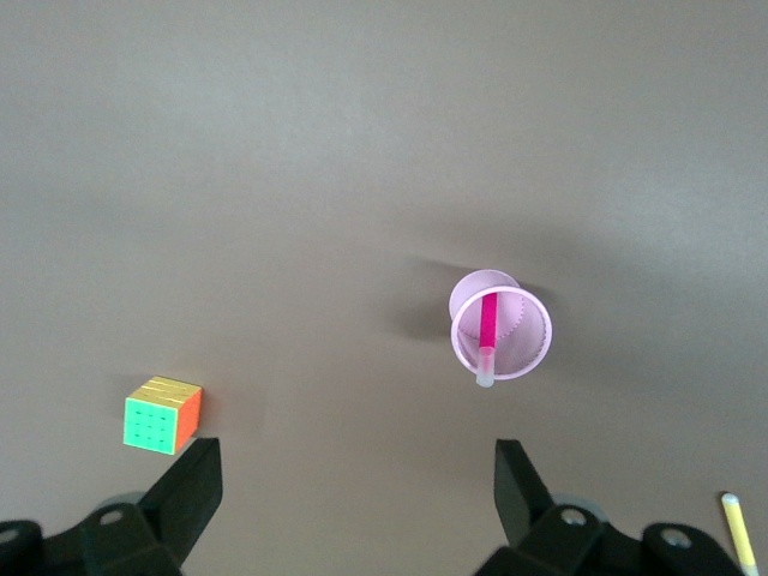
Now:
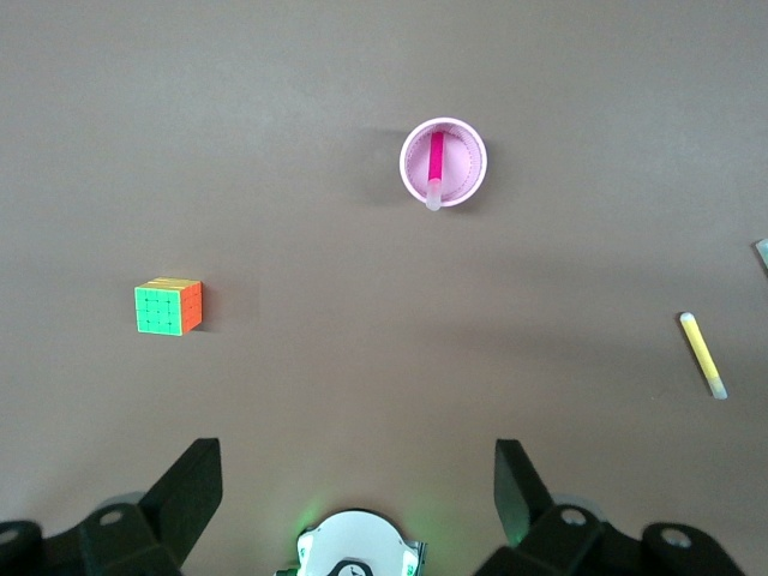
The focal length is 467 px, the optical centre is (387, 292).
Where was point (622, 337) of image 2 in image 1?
[655, 508]
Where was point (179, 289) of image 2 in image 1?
[177, 405]
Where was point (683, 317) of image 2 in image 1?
[726, 498]
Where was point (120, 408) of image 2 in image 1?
[92, 503]
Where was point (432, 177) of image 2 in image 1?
[485, 344]
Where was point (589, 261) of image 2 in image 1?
[634, 426]
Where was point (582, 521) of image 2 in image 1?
on the gripper
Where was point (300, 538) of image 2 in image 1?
out of view
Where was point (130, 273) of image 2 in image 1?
[122, 366]
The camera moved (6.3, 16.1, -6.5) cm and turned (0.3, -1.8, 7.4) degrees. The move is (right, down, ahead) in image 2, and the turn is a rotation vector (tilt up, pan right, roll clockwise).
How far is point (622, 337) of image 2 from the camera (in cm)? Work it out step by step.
Same point in image 1: (655, 508)
Lens distortion: small
Corrected for the turn = (655, 508) rotated by (-0.3, 1.8, -7.4) degrees = (702, 477)
Shift in y = 477 - 337 = 140 px
Pixels from centre = 477 - 292 = 185 px
Depth = (focal length * move down - pixels from centre * move ahead) / shift = (467 * 16.1 - 185 * (-6.5)) / 140 = (7518.7 - (-1202.5)) / 140 = 8721.2 / 140 = 62.3 cm
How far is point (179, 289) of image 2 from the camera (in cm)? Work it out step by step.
Same point in image 1: (177, 405)
Lens distortion: small
Corrected for the turn = (177, 405) rotated by (-0.3, 1.8, -7.4) degrees = (210, 431)
Shift in y = 431 - 289 = 142 px
Pixels from centre = 431 - 292 = 139 px
Depth = (focal length * move down - pixels from centre * move ahead) / shift = (467 * 16.1 - 139 * (-6.5)) / 142 = (7518.7 - (-903.5)) / 142 = 8422.2 / 142 = 59.3 cm
